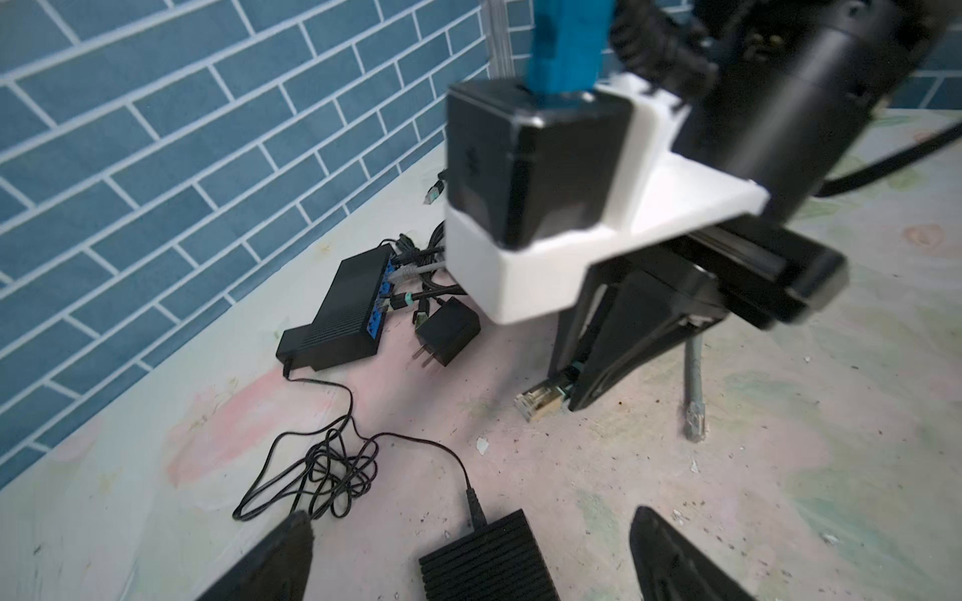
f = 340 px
Query: Fingertips to the black adapter at pixel (452,326): how far?
Result: 21.1 centimeters
